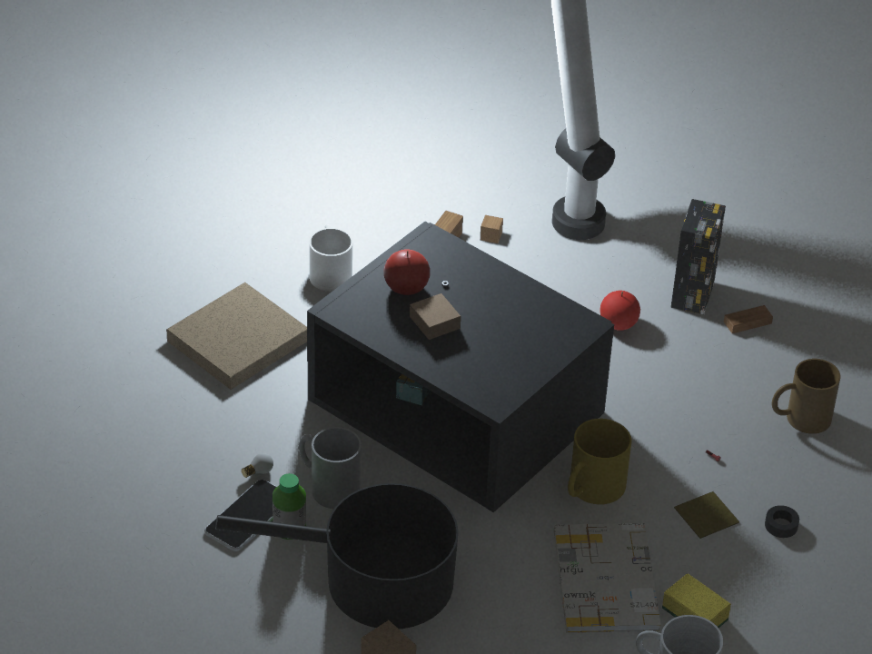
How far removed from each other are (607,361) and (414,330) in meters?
0.326

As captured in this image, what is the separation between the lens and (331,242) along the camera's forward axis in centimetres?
415.4

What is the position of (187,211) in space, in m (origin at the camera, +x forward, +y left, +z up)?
(4.283, 0.453, 0.211)

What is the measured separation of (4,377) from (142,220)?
0.462 m

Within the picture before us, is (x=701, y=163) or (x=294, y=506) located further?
(x=701, y=163)

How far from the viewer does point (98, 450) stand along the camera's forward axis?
3827 millimetres

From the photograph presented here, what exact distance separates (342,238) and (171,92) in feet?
2.017

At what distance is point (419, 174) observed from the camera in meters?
4.383

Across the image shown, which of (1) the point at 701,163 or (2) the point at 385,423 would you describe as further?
(1) the point at 701,163

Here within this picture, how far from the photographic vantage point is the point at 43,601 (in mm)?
3584

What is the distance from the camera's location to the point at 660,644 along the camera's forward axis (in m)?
3.463

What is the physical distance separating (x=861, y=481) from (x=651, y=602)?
0.460 meters

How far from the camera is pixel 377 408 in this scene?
3896 millimetres

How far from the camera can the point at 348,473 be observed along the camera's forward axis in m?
3.700

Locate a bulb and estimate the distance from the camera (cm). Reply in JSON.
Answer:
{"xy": [259, 465], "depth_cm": 377.6}

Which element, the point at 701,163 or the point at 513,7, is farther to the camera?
the point at 513,7

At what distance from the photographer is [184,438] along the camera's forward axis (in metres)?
3.853

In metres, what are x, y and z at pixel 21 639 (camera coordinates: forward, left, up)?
(3.527, 0.623, -0.470)

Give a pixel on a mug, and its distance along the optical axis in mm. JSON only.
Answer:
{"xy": [810, 396], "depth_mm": 3853}
